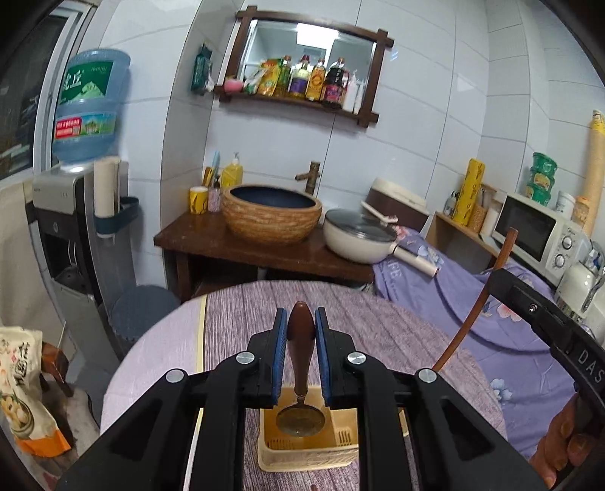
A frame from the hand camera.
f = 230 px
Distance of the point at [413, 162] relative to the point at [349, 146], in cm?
approx. 35.8 centimeters
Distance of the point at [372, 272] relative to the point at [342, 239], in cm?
approx. 16.4 centimeters
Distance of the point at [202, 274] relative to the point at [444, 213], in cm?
approx. 130.5 centimeters
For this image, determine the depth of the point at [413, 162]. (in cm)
approx. 104.9 centimeters
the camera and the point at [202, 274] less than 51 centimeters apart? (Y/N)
N
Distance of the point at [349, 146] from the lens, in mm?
approx. 1016 millimeters
